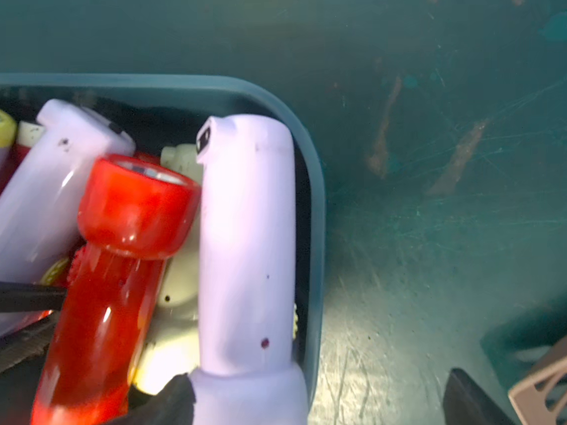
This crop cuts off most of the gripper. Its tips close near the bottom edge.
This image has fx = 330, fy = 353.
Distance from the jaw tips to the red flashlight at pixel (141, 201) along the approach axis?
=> roughly 6.4 centimetres
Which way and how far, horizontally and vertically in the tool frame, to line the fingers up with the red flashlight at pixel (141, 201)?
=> left by 7.4 centimetres, up by 3.0 centimetres
